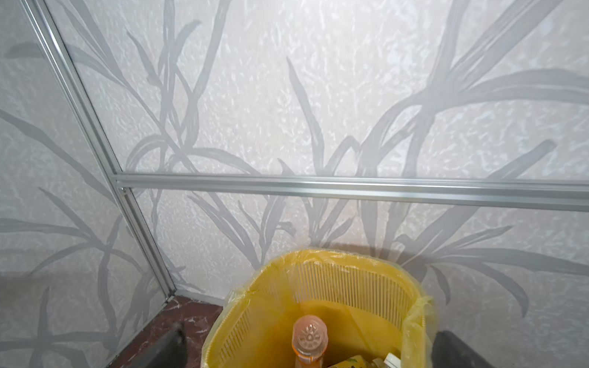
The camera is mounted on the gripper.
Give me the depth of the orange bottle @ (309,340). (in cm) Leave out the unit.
39.4

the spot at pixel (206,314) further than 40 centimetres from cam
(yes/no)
Yes.

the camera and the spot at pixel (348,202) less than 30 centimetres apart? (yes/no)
No.

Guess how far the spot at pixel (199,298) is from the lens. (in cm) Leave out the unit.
80.1

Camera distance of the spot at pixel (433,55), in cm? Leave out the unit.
34.7

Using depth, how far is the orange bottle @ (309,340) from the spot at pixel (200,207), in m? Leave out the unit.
0.422

